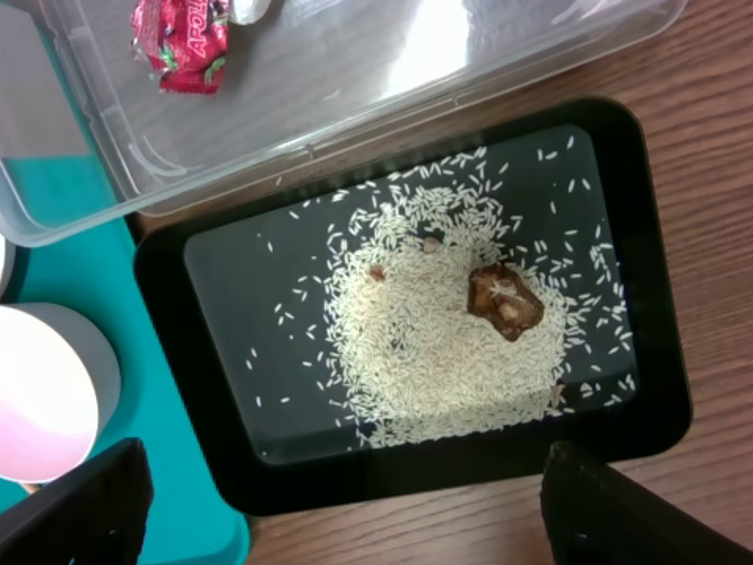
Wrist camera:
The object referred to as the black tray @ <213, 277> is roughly 27.2 cm long.
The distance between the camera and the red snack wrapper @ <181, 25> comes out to 24.0 cm.
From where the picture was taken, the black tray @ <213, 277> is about 32.4 cm away.
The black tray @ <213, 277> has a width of 19.3 cm.
